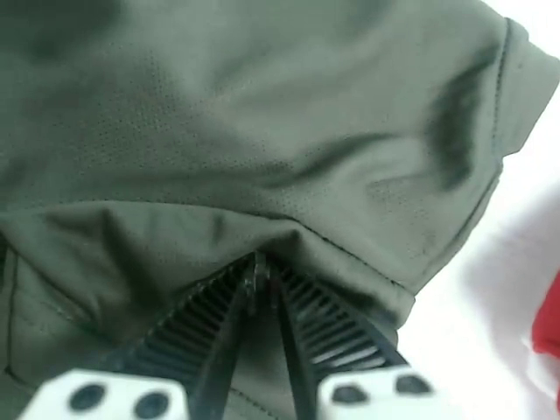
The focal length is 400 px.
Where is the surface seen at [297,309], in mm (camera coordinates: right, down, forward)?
(6, 27, 103)

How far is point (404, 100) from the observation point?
147 millimetres

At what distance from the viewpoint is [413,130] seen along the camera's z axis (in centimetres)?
14.7

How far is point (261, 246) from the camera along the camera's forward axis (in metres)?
0.13

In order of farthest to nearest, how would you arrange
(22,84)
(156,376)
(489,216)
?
(489,216)
(22,84)
(156,376)

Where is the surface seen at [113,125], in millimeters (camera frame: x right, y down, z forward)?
(-52, -26, 128)

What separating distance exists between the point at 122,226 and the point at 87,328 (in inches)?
1.39

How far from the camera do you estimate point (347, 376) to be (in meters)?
0.08

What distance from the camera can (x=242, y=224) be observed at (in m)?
0.13

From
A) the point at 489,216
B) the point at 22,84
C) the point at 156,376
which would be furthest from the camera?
the point at 489,216

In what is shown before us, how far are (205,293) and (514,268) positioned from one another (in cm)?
12.5

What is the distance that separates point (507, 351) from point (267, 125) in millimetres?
129

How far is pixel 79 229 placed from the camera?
127mm

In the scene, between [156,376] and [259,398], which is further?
[259,398]

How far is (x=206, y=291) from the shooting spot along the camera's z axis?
0.363ft

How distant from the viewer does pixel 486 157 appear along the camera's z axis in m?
0.14

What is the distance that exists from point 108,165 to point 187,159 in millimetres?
25

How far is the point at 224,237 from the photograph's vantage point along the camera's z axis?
0.13 metres

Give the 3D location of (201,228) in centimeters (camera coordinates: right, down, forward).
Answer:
(-2.4, 0.7, 13.0)

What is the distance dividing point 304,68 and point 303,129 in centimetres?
2.1

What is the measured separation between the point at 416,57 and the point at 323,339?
11.0 cm

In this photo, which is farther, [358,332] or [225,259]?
[225,259]

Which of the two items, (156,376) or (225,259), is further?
(225,259)
